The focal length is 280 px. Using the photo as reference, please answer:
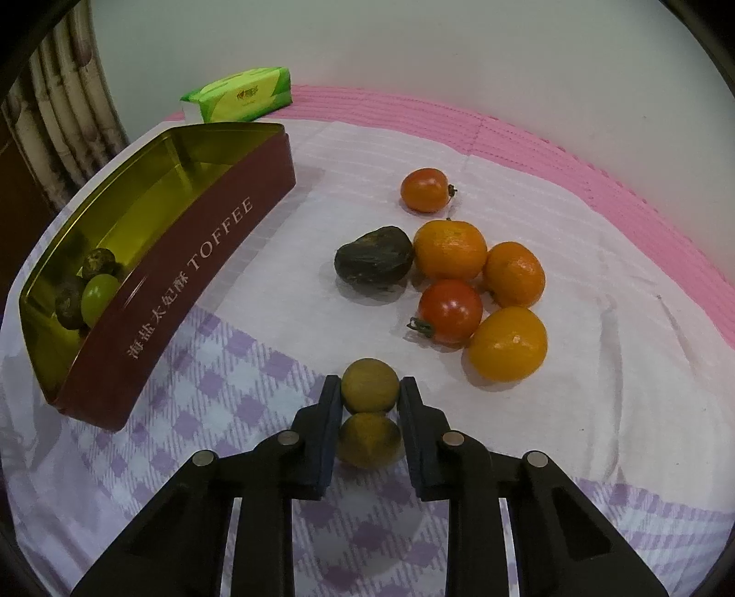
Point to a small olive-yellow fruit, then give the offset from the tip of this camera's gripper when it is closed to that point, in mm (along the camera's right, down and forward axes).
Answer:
(370, 386), offset (0, -7, -19)

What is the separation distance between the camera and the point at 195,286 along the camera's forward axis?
0.481 feet

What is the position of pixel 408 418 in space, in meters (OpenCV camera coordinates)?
(0.014, 0.037, 0.091)

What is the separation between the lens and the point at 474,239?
0.133 meters

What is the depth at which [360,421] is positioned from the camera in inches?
4.09

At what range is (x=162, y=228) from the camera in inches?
7.27

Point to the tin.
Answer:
(193, 271)

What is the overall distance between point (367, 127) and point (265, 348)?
0.257 m

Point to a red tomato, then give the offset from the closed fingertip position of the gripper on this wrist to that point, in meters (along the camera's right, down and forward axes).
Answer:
(450, 310), offset (0.037, -0.037, -0.005)

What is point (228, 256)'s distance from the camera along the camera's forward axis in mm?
168

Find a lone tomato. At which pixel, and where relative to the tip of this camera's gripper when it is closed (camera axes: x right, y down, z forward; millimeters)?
(425, 189), offset (37, -116, 43)

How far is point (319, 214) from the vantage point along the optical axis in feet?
0.614

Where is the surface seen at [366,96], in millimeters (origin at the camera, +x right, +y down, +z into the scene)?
(-1, -306, 320)

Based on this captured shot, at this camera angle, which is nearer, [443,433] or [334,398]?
[443,433]

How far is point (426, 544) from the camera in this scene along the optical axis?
92mm

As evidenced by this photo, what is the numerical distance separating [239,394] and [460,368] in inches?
4.32

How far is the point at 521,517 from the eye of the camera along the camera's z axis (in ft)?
0.173

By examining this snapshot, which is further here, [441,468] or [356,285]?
[356,285]

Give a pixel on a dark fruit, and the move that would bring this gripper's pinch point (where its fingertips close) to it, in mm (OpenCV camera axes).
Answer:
(373, 262), offset (2, -59, 3)

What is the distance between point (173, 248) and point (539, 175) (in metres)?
0.317

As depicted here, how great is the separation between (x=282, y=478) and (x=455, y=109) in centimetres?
41.9
